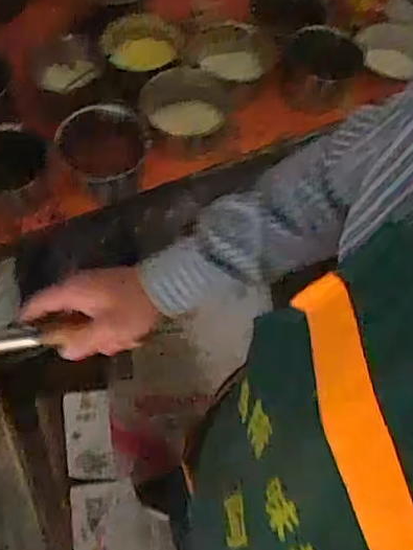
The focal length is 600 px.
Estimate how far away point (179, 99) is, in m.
1.021
